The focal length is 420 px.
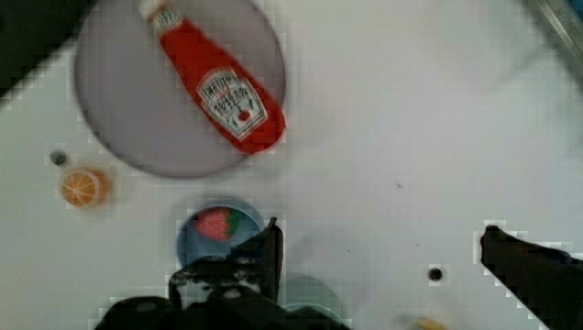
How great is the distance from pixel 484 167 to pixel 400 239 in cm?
13.6

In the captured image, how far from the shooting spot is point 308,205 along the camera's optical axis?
511 millimetres

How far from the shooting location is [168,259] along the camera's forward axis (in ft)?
1.636

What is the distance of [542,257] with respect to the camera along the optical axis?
0.136 metres

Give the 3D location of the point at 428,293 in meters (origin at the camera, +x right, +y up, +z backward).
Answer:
(0.151, -0.155, -0.495)

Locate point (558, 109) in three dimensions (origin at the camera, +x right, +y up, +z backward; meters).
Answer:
(0.316, 0.062, -0.515)

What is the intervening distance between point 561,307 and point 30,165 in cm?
55.6

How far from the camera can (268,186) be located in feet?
1.686

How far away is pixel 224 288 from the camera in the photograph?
0.103 metres

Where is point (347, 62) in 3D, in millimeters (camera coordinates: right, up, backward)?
(61, 122, -528)

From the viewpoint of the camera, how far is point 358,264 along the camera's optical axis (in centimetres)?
49.9

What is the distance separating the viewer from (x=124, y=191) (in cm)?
50.1

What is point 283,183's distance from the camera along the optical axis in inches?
20.22

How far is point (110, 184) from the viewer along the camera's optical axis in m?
0.501

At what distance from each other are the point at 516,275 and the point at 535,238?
1.369 feet

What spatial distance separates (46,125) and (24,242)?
14.1cm

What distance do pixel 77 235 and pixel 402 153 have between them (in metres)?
0.400

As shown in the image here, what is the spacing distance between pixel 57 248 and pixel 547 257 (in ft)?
1.711
